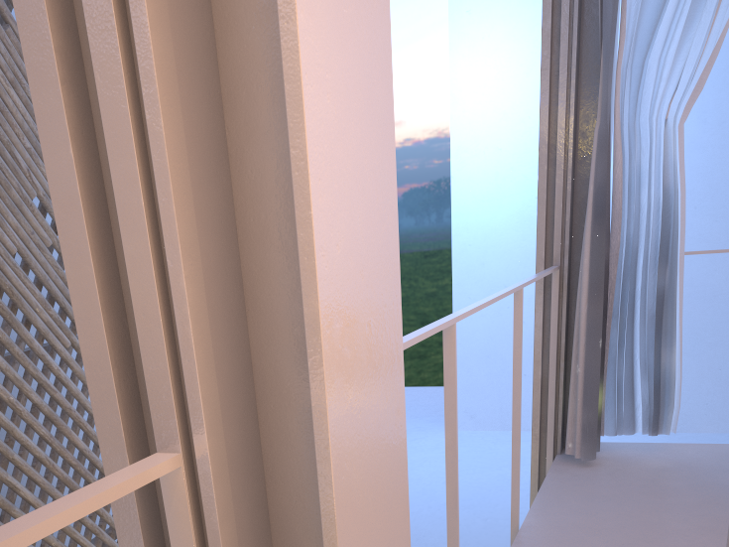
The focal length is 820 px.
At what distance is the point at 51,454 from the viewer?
289 centimetres

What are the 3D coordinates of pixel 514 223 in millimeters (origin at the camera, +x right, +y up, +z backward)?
(1408, 413, -8516)

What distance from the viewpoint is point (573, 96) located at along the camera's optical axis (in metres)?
2.23

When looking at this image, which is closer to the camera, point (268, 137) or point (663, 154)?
point (268, 137)

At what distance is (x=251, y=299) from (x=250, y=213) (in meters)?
0.05

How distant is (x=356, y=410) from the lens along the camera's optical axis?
0.50 m

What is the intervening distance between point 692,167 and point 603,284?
251 inches

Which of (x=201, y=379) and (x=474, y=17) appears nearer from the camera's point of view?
(x=201, y=379)

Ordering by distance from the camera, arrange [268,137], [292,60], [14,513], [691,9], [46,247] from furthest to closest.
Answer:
[46,247] → [14,513] → [691,9] → [268,137] → [292,60]

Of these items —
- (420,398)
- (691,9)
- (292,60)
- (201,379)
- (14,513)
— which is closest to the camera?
(292,60)

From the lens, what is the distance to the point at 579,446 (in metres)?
2.13

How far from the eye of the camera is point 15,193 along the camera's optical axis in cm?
284

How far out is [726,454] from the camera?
216 cm

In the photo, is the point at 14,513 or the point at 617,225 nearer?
the point at 617,225

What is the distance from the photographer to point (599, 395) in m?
2.17

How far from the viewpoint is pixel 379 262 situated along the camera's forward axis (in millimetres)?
555

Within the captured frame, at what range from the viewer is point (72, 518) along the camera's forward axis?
39 centimetres

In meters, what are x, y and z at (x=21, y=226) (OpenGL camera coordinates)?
(-1.10, 0.14, -2.85)

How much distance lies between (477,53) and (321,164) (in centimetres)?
835

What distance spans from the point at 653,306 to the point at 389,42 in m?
1.76

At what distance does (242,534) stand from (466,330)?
27.2 feet

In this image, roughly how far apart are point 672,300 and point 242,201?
1818mm

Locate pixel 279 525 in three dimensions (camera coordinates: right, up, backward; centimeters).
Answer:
(-6, -17, -55)
